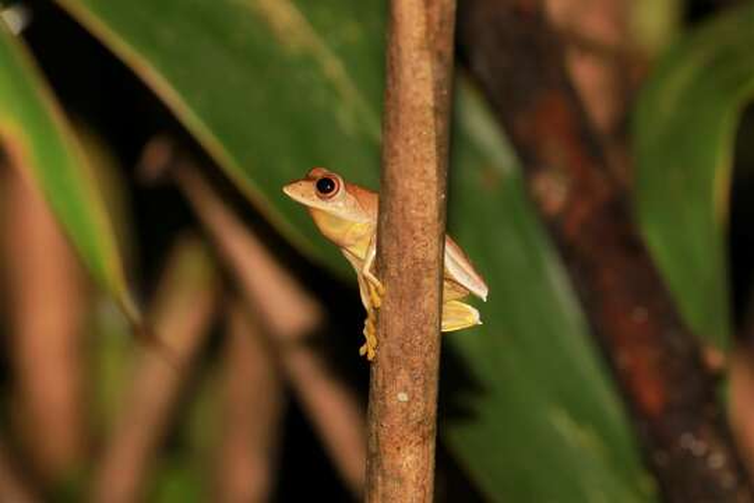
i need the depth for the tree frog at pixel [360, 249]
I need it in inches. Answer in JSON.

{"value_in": 12.4}

